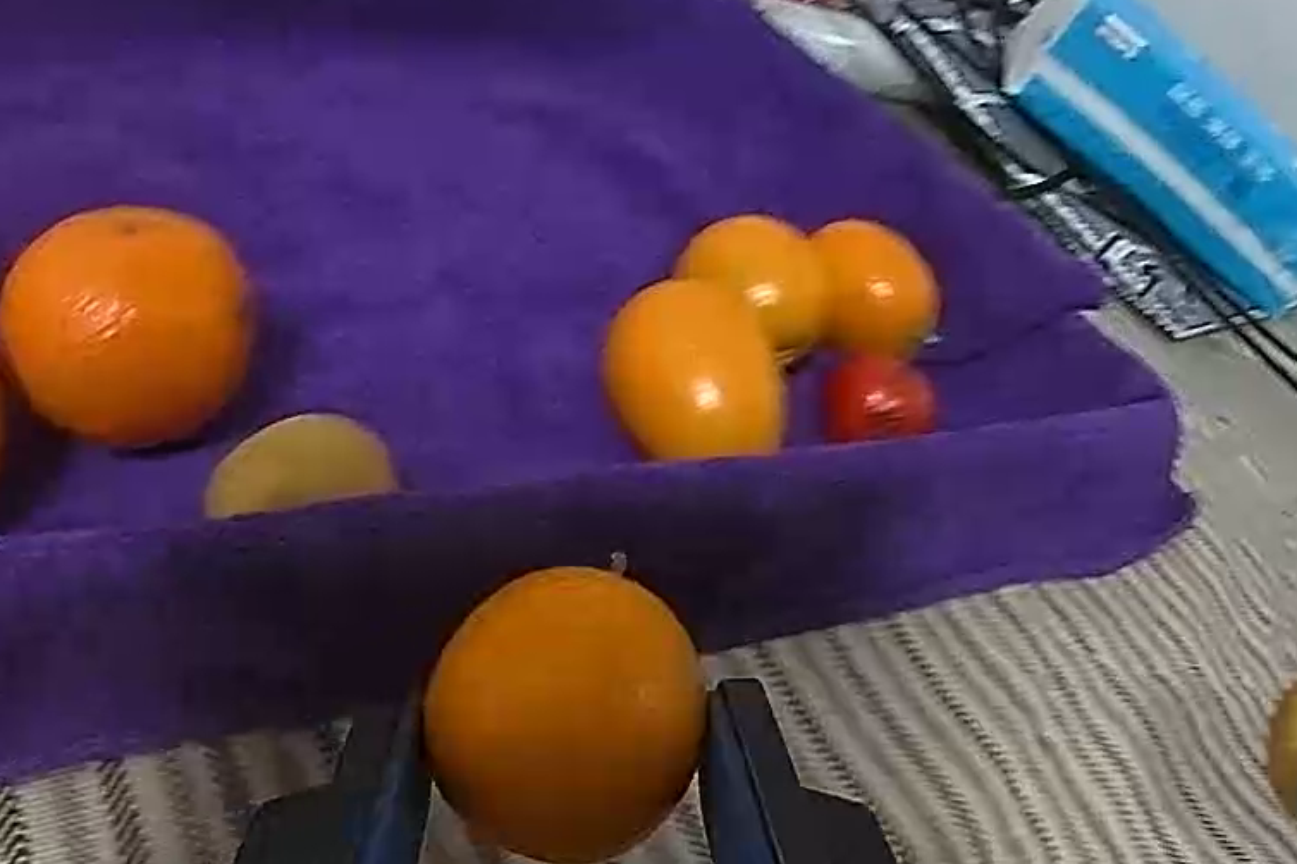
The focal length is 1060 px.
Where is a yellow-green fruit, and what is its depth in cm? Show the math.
Position in the image: (300, 463)
Opposite edges: (210, 477), (385, 446)
Size in pixels = sqrt((385 - 210)^2 + (477 - 446)^2) = 178 px
Real size ≈ 2.5 cm
Distance from the camera = focal length * real size / size in pixels = 1060 * 2.5 / 178 = 14.9 cm
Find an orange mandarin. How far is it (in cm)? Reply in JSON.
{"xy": [561, 709], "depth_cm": 10.6}
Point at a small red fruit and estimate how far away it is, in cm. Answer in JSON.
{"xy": [878, 398], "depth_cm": 21.2}
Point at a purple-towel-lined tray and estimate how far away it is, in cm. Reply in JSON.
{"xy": [62, 622], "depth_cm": 11.1}
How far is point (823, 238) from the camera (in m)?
0.237
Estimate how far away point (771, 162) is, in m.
0.303
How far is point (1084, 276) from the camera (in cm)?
23.8
